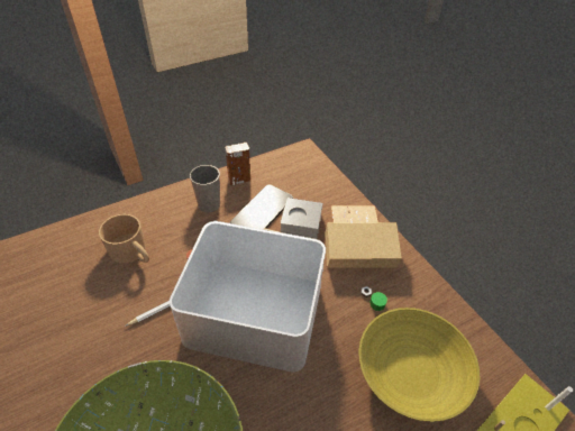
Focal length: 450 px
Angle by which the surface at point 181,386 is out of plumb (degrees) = 37
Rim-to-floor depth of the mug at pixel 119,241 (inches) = 2
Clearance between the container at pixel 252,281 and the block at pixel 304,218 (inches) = 4
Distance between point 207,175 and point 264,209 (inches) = 5
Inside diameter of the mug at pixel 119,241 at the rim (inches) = 3
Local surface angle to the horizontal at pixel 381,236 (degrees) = 15
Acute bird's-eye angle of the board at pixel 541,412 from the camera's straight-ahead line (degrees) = 49
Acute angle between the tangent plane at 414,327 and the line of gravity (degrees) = 44
